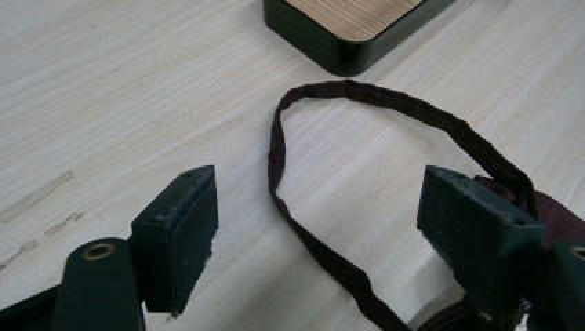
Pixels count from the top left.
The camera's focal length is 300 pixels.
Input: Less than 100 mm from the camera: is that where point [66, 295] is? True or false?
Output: true
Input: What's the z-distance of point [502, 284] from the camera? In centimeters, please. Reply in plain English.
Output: From where the picture was taken, point [502, 284] is about 6.8 cm away.
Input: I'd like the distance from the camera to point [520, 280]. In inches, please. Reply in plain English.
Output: Looking through the camera, point [520, 280] is about 2.6 in away.
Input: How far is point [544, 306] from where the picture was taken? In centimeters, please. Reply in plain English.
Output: Along the camera's viewing axis, point [544, 306] is 6.1 cm out.
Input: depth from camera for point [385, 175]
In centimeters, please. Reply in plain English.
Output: Point [385, 175] is at a depth of 17.4 cm.
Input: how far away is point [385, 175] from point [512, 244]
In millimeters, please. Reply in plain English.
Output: The distance from point [512, 244] to point [385, 175] is 110 mm.
